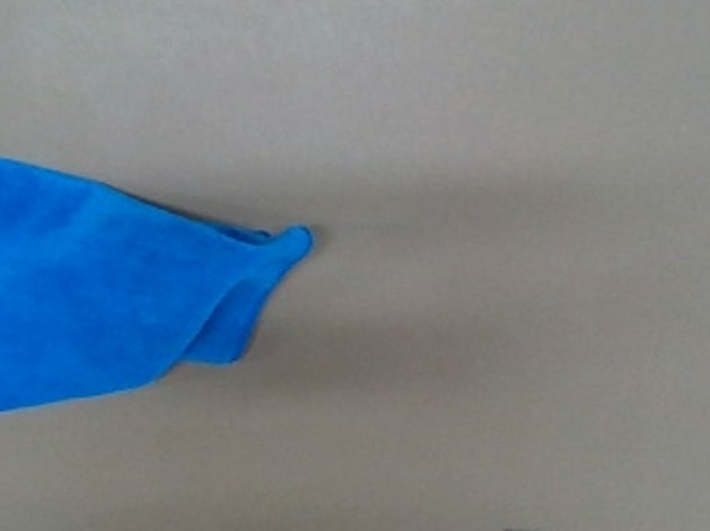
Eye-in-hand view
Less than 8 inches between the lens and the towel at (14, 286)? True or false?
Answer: false
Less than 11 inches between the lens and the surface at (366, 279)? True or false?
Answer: false
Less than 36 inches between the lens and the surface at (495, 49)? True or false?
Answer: true
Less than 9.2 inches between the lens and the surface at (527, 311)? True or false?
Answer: false
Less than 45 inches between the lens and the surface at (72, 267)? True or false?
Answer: true
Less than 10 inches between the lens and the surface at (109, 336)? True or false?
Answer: false
